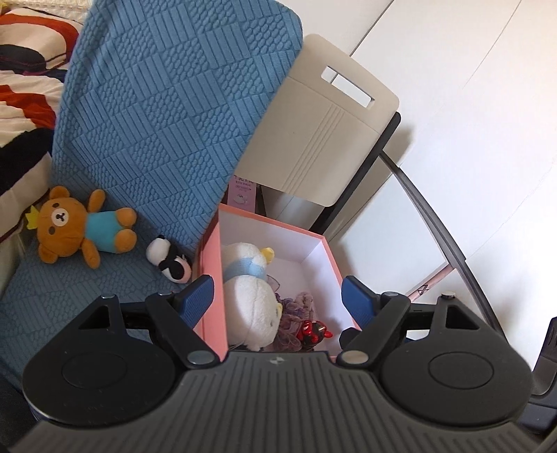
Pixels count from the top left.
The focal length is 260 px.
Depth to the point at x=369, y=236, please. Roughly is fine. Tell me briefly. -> 29 in from the camera.
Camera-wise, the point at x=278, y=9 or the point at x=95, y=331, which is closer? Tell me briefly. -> The point at x=95, y=331 is closest.
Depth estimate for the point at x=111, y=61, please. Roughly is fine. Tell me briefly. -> 11 in from the camera.
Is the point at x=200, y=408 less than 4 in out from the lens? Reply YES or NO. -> YES
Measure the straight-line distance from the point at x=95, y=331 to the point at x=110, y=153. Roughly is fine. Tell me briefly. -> Close to 17 in.
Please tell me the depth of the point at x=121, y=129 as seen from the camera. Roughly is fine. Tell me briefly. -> Maybe 14 in.
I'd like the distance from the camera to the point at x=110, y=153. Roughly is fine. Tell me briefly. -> It's 15 in away.
